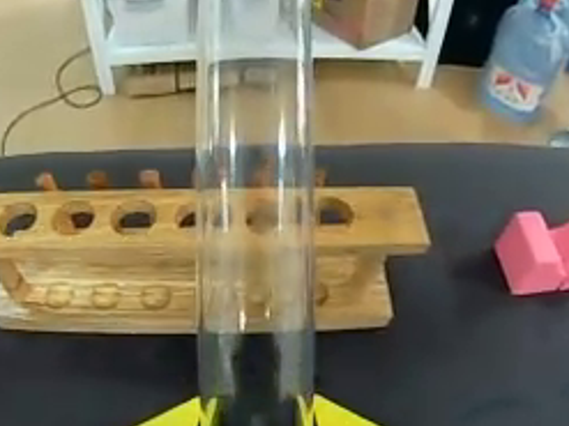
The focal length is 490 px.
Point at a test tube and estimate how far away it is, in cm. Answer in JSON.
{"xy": [252, 143], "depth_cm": 9.7}
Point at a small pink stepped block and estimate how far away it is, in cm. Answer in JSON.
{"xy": [565, 259], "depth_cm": 29.5}
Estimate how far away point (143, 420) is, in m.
0.241
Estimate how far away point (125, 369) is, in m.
0.259
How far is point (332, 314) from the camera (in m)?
0.272
